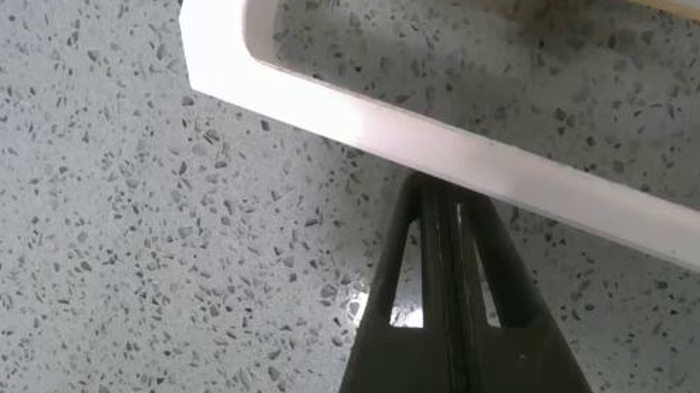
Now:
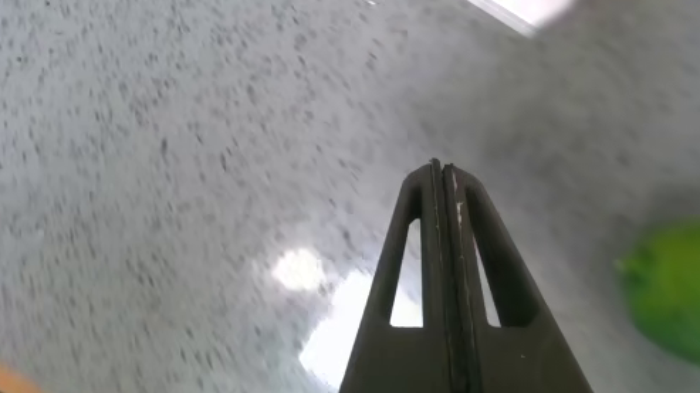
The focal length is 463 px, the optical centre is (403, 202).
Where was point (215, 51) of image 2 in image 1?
[211, 327]
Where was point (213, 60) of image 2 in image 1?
[212, 339]
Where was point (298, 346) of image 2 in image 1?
out of view
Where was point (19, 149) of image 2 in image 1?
out of view
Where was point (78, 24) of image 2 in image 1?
[28, 317]
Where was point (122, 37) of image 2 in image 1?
[86, 325]
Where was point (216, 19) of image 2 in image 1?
[201, 280]
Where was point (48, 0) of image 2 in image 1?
out of view
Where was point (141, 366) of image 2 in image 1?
out of view
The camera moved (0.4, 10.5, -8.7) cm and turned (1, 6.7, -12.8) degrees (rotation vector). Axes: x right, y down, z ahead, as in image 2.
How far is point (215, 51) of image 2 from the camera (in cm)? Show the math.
In image 1: (211, 327)
Lens distortion: small
Corrected for the turn = (211, 327) rotated by (-1, -6.7, 12.8) degrees = (117, 289)
Disparity in y = 289 - 51 = 238 px
Pixels from centre = 289 - 202 = 87 px
Depth = (focal length × move down - pixels from centre × move ahead) / disparity = (463 × 10.5 - 87 × (-8.7)) / 238 = (4861.5 - (-756.9)) / 238 = 5618.4 / 238 = 23.6 cm
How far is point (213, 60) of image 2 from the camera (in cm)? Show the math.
In image 1: (212, 339)
Lens distortion: small
Corrected for the turn = (212, 339) rotated by (-1, -6.7, 12.8) degrees = (115, 301)
Disparity in y = 301 - 60 = 241 px
Pixels from centre = 301 - 202 = 99 px
Depth = (focal length × move down - pixels from centre × move ahead) / disparity = (463 × 10.5 - 99 × (-8.7)) / 241 = (4861.5 - (-861.3)) / 241 = 5722.8 / 241 = 23.7 cm
